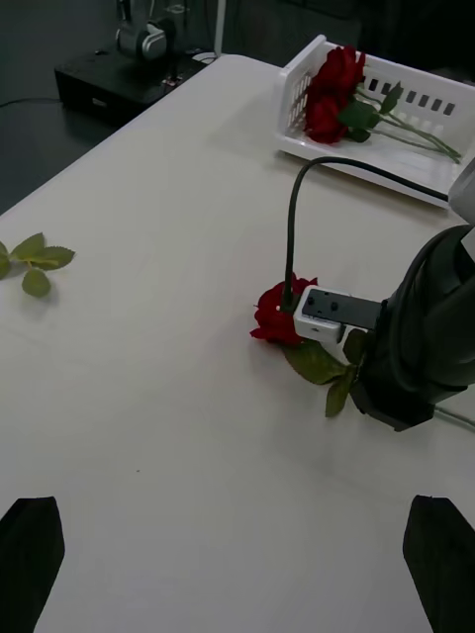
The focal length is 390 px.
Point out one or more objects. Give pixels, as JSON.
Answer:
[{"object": "red rose", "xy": [280, 310]}]

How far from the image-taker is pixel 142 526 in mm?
298

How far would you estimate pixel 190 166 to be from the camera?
0.61 metres

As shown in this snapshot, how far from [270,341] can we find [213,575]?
0.720 feet

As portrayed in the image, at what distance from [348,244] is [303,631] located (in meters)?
0.44

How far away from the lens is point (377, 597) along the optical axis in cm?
29.0

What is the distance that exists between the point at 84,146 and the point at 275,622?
7.027 ft

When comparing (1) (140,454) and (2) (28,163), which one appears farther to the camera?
(2) (28,163)

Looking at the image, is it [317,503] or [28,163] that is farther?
[28,163]

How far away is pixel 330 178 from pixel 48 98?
2194mm

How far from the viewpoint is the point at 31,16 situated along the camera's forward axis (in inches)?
112.30

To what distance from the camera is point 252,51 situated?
292.0 centimetres

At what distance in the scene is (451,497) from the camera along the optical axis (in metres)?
0.34

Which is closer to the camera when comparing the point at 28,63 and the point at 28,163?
the point at 28,163

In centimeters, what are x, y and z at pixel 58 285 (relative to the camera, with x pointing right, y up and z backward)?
(-19.7, 3.5, -43.2)

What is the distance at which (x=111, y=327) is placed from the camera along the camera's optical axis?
16.02 inches

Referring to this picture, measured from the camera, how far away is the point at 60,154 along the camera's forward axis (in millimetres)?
1884

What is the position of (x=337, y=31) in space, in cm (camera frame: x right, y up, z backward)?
(92.7, 259.0, -347.0)
